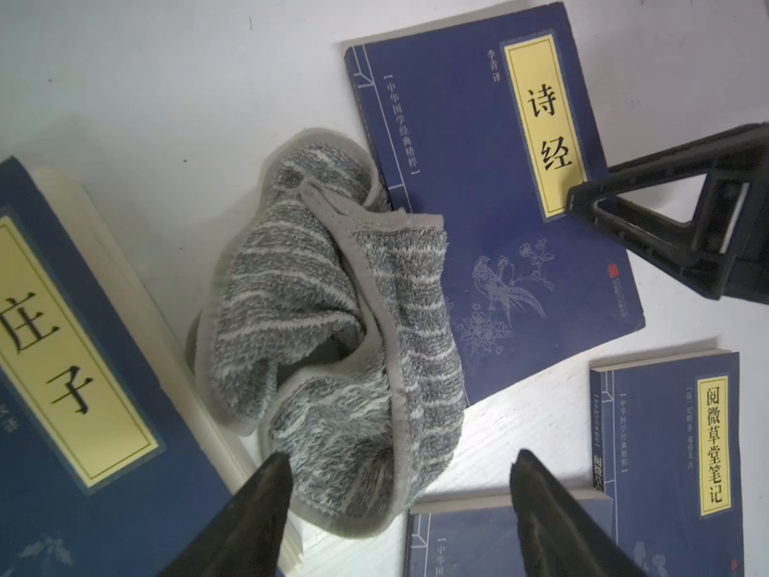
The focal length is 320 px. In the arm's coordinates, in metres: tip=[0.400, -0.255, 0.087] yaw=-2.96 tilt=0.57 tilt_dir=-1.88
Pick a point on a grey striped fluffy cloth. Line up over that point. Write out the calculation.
Grey striped fluffy cloth: pixel (327, 361)
Spot straight below the gripper: (375, 413)
Error right in the picture: about -0.021 m
Error up in the picture: about 0.021 m
Picture right, in the arm's axes = (cos(yaw), sin(yaw)) = (cos(-2.96), sin(-2.96)) = (-0.984, -0.181)
Picture up, in the arm's axes = (-sin(yaw), cos(yaw)) = (0.181, -0.984)
Move = error right * picture right + error up * picture up = -0.021 * (-0.984, -0.181) + 0.021 * (0.181, -0.984) = (0.024, -0.017) m
Target = tip + move = (0.400, -0.255) + (0.024, -0.017) = (0.424, -0.272) m
Distance to move = sqrt(0.024^2 + (-0.017)^2) = 0.029 m
Lined up already (within 0.02 m)? 0.029 >= 0.02, so no
